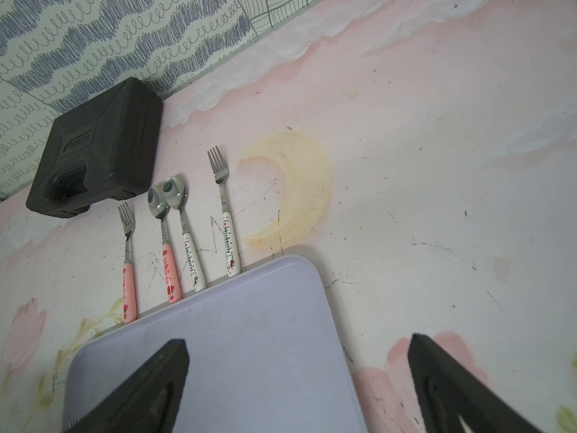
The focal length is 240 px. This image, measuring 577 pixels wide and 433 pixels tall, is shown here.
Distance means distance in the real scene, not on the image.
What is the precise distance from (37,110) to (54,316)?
1.174ft

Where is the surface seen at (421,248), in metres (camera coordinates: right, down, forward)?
(0.124, 0.028, 0.224)

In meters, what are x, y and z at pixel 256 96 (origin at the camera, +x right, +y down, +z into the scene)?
(-0.050, -0.177, 0.380)

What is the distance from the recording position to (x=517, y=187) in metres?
0.207

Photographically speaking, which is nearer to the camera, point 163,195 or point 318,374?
point 318,374

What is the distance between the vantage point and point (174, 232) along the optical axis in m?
0.362

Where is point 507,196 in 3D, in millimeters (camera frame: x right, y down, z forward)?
(193, -16, 208)

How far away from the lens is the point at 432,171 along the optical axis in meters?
0.240

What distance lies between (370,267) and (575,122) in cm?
21.4

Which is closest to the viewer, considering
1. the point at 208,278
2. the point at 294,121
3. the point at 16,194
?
the point at 208,278

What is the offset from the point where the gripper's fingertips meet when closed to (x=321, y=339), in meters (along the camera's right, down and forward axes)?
(0.029, 0.061, 0.139)

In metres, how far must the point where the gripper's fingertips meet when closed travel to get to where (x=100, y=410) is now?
0.061

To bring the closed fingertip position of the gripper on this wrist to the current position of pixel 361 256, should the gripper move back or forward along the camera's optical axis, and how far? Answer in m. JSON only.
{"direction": "forward", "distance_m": 0.147}

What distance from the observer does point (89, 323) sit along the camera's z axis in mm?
374

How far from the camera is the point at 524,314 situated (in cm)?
18.1

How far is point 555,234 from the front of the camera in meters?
0.187

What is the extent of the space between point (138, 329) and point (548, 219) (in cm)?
45.6

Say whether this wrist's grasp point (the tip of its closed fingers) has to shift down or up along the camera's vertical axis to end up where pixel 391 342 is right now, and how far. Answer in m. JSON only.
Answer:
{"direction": "down", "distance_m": 0.054}

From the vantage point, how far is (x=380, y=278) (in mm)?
230

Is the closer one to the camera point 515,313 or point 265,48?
point 515,313

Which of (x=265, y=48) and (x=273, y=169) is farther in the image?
(x=265, y=48)

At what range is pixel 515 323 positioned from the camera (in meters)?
0.182

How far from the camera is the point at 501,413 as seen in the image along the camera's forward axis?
0.191ft

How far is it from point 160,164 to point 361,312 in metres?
0.388

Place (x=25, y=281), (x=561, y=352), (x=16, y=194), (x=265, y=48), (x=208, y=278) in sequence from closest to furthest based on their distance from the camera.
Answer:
(x=561, y=352), (x=208, y=278), (x=265, y=48), (x=25, y=281), (x=16, y=194)

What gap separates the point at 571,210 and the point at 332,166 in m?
0.207

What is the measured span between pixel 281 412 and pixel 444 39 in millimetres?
417
